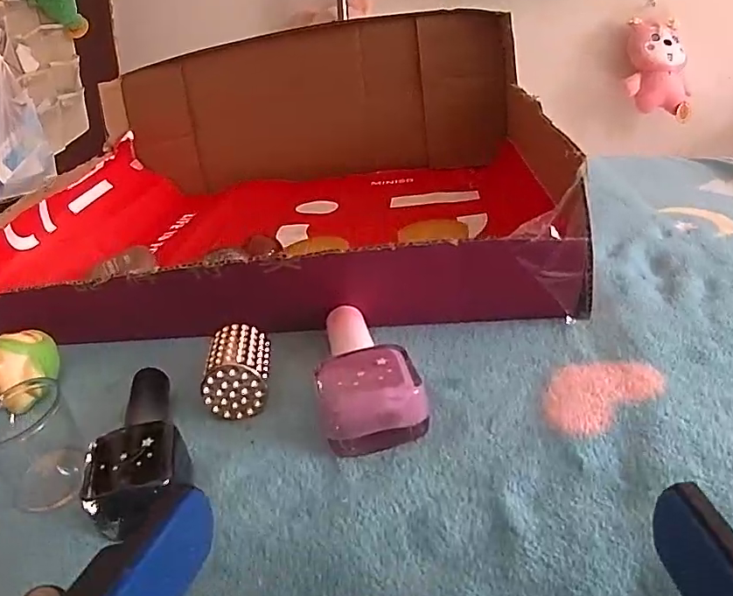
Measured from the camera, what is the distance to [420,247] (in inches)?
8.08

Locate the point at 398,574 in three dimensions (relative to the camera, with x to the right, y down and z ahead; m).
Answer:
(0.007, 0.071, 0.125)

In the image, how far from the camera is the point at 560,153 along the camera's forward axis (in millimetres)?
225

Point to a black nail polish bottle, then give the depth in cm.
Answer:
(137, 462), 15.1 cm

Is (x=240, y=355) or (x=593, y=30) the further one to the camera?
(x=593, y=30)

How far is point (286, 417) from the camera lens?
0.191 m

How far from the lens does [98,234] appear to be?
383 millimetres

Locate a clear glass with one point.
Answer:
[24, 436]

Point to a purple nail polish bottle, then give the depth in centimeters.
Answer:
(373, 396), 16.8 centimeters

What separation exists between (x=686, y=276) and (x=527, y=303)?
0.100 m

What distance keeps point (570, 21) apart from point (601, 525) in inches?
49.69

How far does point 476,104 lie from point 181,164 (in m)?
0.274

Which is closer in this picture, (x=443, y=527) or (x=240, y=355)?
(x=443, y=527)

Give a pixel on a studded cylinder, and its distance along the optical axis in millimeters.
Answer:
(235, 372), 187 millimeters

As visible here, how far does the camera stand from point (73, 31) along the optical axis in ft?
3.515

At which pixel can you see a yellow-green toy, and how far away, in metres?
[15,370], 0.205 metres

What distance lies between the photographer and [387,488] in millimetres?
154

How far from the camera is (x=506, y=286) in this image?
0.711 ft

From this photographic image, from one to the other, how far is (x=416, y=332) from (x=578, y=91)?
3.810 feet

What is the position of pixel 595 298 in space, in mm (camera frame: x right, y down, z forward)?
(107, -1, 237)

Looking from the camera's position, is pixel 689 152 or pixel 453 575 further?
pixel 689 152

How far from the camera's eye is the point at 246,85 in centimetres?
44.0
